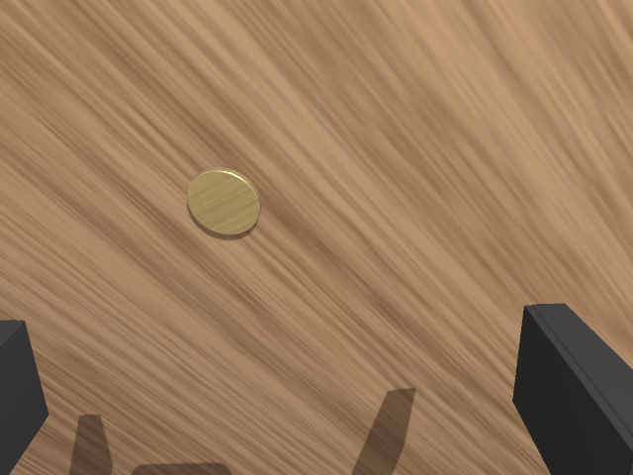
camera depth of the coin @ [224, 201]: 13.8 cm
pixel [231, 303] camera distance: 16.2 cm
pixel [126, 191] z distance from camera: 14.4 cm
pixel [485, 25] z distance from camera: 10.7 cm
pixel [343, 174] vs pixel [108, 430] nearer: pixel [343, 174]
